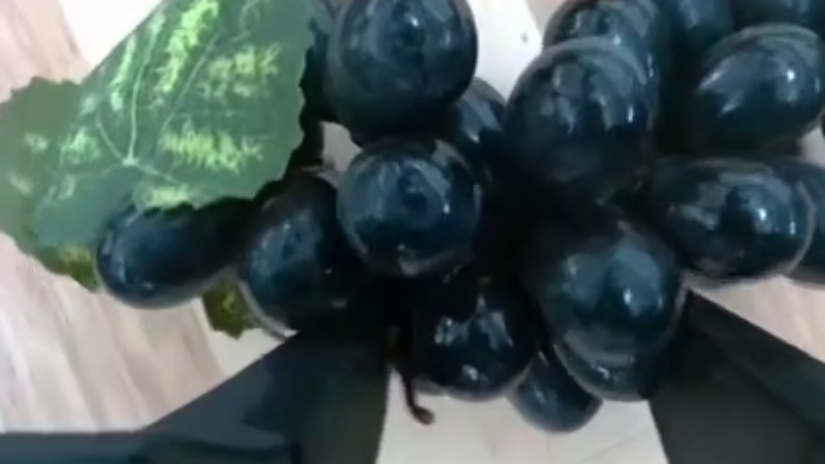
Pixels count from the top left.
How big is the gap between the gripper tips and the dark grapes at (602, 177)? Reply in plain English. The Euclidean distance from the gripper fingertips to the dark grapes at (602, 177) is 37 mm.
